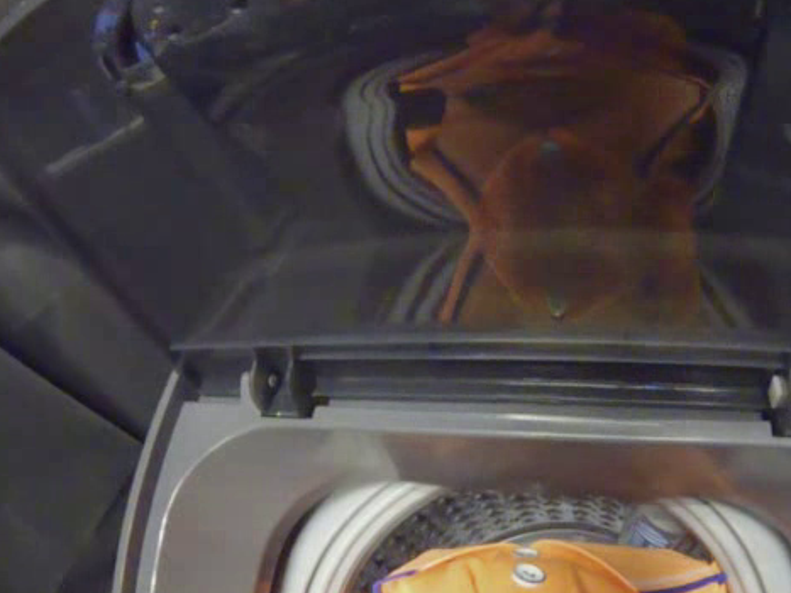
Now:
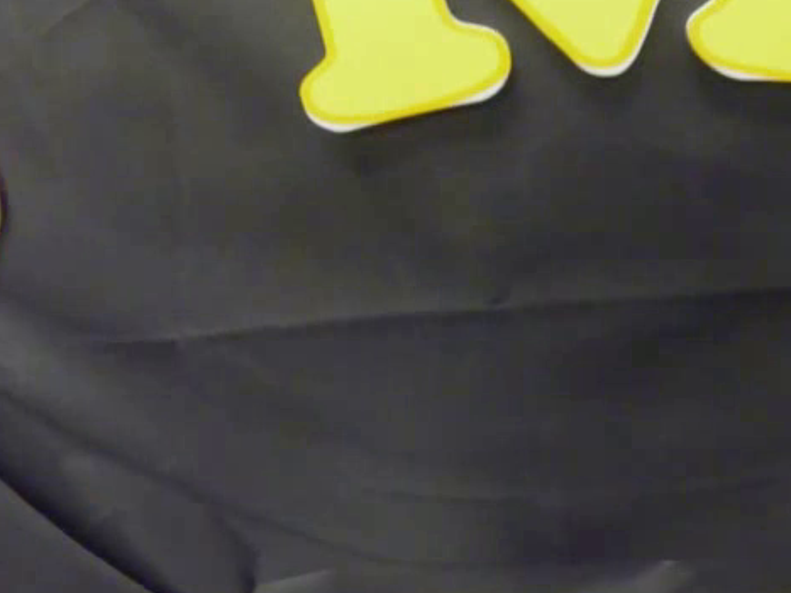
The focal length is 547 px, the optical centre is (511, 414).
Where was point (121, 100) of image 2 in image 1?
out of view
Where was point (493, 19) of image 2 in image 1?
out of view
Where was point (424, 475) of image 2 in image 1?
hidden
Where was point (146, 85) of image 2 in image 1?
out of view
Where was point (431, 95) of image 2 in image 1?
out of view
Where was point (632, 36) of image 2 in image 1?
out of view
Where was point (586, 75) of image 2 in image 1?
out of view
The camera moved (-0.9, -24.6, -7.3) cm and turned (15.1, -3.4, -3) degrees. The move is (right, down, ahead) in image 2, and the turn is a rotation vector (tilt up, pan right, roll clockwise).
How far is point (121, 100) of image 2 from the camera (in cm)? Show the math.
Match in image 1: out of view, so can't triangulate
Depth ≈ 25.0 cm
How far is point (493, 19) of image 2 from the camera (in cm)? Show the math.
Match in image 1: out of view, so can't triangulate
Depth ≈ 22.0 cm
